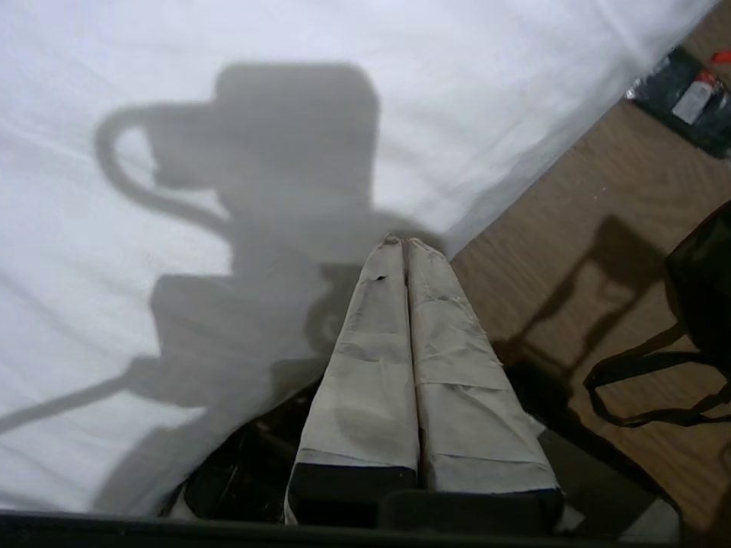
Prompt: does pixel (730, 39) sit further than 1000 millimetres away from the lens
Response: no

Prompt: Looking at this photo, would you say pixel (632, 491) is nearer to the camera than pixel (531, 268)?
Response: yes

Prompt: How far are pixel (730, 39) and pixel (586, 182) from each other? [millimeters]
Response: 252 millimetres

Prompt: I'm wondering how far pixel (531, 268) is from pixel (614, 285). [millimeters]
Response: 129 millimetres

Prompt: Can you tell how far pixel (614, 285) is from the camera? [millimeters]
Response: 753 millimetres

